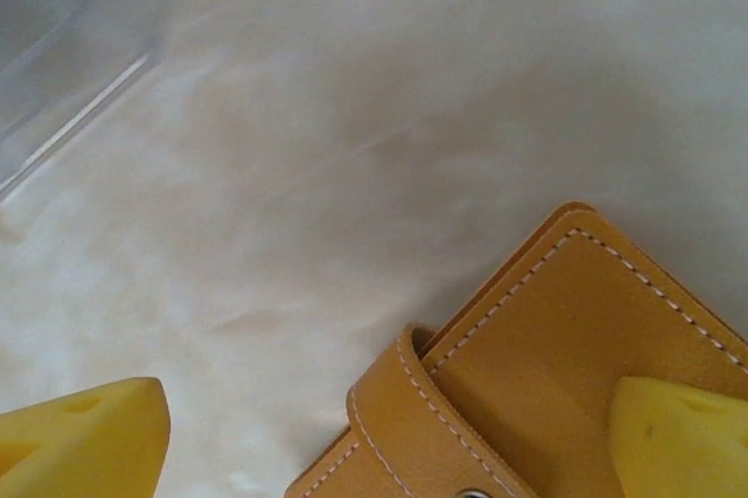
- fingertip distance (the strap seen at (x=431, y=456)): 0.011m
